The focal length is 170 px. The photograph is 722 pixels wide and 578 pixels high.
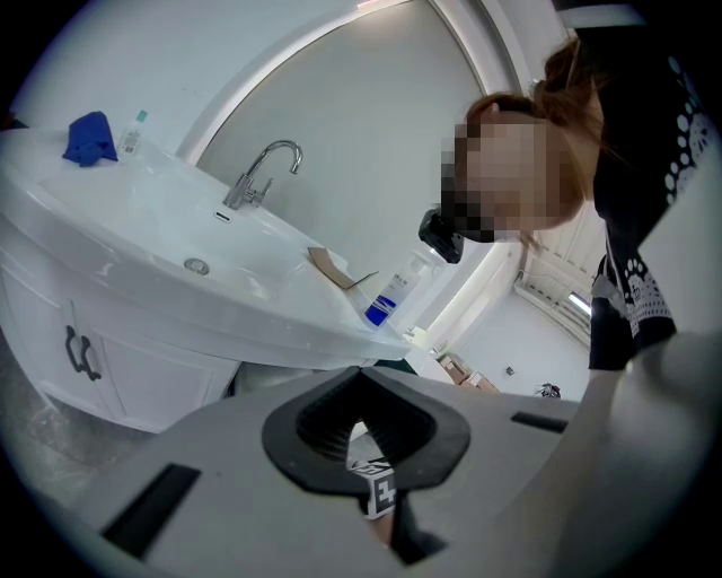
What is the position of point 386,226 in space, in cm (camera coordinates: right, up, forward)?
(17.4, 38.2, 103.2)

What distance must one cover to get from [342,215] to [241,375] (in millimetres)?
813

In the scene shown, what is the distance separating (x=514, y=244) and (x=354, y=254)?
9.772ft

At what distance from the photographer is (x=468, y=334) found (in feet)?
9.828

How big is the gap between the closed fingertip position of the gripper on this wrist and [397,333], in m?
0.388

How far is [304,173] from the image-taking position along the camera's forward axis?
0.655 m

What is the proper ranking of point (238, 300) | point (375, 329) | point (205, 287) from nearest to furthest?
point (205, 287) < point (238, 300) < point (375, 329)

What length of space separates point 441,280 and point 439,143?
3.450 feet

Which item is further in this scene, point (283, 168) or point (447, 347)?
point (447, 347)

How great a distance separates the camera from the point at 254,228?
458 millimetres

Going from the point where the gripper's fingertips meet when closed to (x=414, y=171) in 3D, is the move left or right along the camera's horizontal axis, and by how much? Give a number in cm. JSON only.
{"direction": "right", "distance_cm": 33.2}

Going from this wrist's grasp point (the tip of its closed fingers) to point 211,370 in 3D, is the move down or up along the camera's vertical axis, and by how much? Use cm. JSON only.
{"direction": "down", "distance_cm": 9.4}

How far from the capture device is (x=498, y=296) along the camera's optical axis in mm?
2752

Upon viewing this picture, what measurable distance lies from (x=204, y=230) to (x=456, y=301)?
2.504 metres

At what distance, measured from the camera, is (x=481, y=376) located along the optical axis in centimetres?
215.5

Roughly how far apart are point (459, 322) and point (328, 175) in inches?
120.63

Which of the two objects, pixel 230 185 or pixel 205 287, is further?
pixel 230 185

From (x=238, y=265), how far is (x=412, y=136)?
1.078 metres

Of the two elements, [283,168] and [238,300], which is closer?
[238,300]

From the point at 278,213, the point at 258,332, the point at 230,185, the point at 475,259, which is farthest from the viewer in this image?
the point at 475,259

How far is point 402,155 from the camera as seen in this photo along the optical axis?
2.626 feet

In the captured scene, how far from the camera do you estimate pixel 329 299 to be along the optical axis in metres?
0.425

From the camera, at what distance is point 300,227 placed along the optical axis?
78.6 cm

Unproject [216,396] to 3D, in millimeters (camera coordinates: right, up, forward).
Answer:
(-302, -234, 258)

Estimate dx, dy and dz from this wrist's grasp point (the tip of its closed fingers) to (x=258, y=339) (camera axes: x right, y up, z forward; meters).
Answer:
(-0.136, -0.014, 0.085)

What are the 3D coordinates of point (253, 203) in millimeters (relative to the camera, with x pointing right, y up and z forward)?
(-335, 264, 459)

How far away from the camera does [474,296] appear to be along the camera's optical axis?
2.024 m
